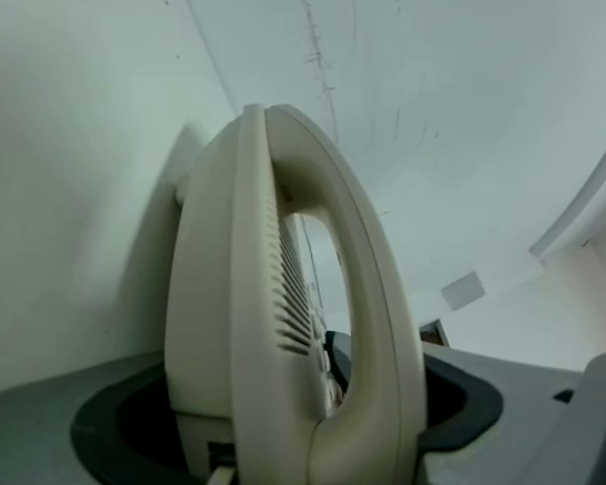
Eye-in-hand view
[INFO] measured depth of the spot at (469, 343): 100.2 cm
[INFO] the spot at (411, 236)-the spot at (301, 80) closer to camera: The spot at (301, 80)
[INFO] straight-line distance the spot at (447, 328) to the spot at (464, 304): 16.8 cm
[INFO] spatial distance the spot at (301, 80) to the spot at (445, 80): 24.3 cm
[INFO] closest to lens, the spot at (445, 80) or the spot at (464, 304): The spot at (445, 80)
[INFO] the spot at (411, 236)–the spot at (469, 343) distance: 94.5 cm
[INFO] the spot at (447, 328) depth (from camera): 105.8 cm
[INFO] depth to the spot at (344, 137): 34.8 cm
